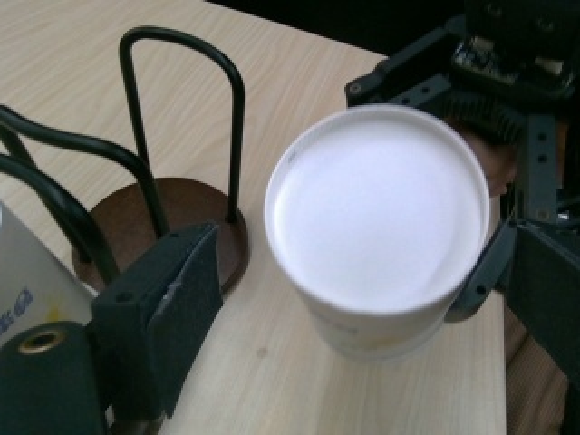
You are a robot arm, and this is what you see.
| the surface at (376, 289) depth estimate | 86 millimeters |
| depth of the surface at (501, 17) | 148 millimeters |
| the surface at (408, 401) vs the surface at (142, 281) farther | The surface at (408, 401) |
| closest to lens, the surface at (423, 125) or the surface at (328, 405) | The surface at (423, 125) |
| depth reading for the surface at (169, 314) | 71 millimeters |
